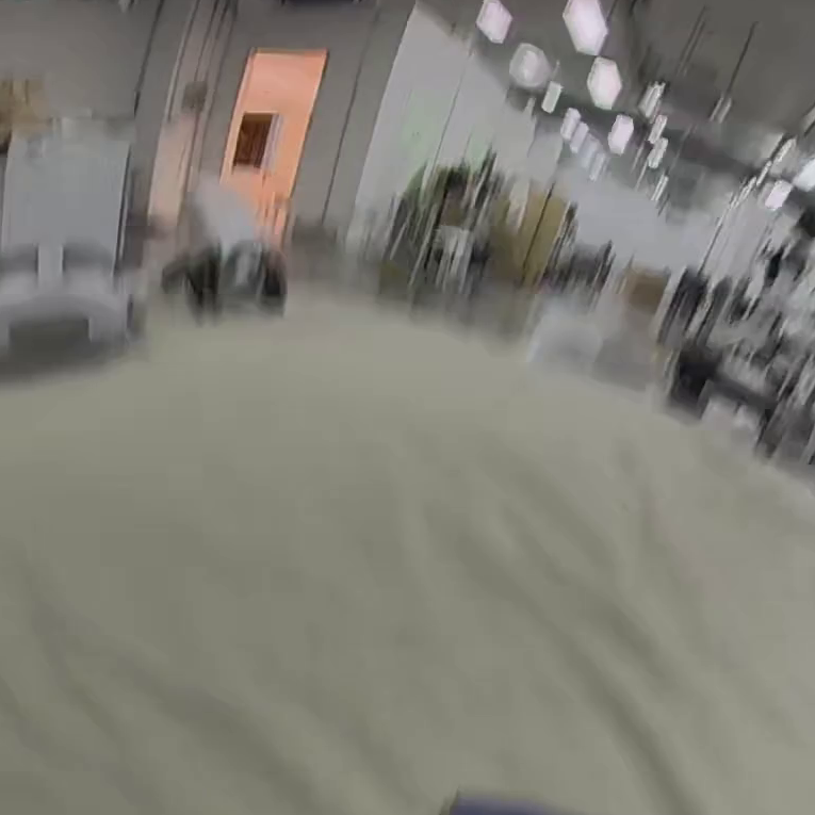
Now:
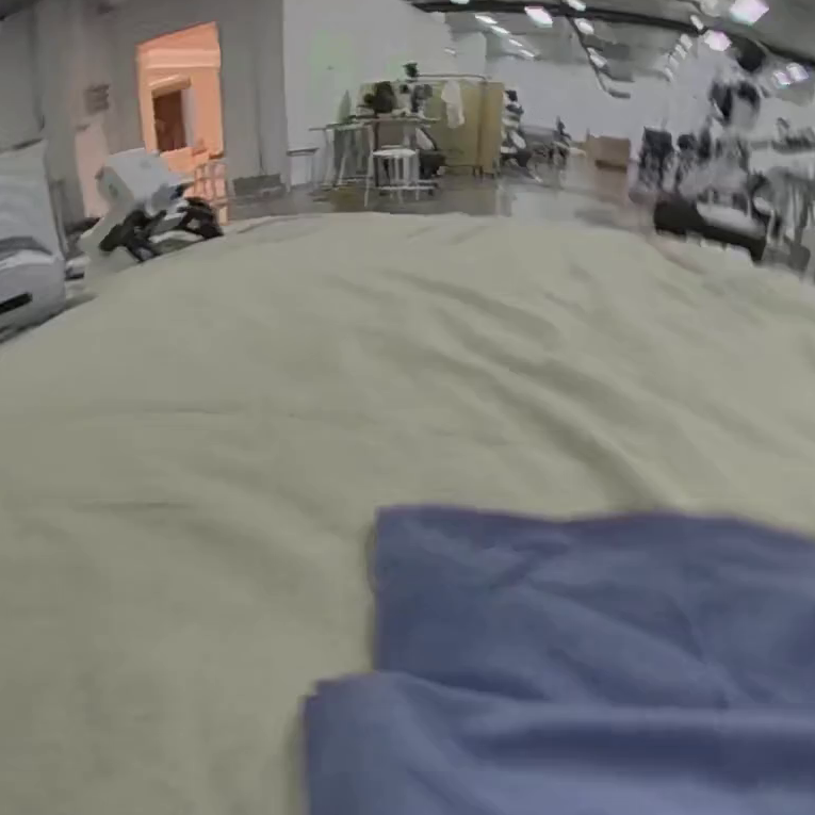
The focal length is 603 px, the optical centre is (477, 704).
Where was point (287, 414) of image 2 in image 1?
[353, 618]
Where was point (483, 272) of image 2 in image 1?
[540, 447]
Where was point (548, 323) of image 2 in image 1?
[602, 539]
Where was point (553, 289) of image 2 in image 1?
[606, 487]
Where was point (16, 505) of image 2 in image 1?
[51, 642]
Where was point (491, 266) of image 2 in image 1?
[548, 440]
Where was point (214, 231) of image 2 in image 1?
[279, 305]
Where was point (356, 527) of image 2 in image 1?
[424, 801]
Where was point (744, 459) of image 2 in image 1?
[767, 751]
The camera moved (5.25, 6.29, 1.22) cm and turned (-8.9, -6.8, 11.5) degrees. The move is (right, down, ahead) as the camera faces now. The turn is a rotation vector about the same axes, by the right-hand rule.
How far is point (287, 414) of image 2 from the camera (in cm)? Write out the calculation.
Match in image 1: (353, 618)
Lens distortion: too large to triangulate
Estimated depth ≈ 24.9 cm
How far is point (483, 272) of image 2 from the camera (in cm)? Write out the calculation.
Match in image 1: (540, 447)
Lens distortion: too large to triangulate
Estimated depth ≈ 43.6 cm
